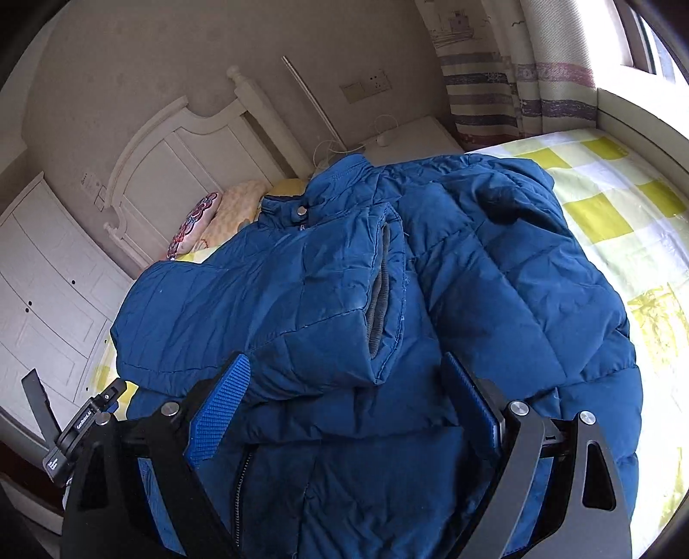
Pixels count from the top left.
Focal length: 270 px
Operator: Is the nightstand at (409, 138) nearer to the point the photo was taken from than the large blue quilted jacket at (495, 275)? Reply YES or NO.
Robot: NO
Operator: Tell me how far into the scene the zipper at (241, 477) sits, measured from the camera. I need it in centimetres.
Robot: About 14.0 cm
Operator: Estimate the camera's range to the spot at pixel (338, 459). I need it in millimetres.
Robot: About 122 mm
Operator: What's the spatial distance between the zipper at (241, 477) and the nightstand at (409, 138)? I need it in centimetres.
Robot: About 92.2 cm
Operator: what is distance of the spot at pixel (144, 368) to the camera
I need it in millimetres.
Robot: About 215 mm
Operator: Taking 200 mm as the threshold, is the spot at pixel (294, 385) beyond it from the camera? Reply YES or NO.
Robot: NO
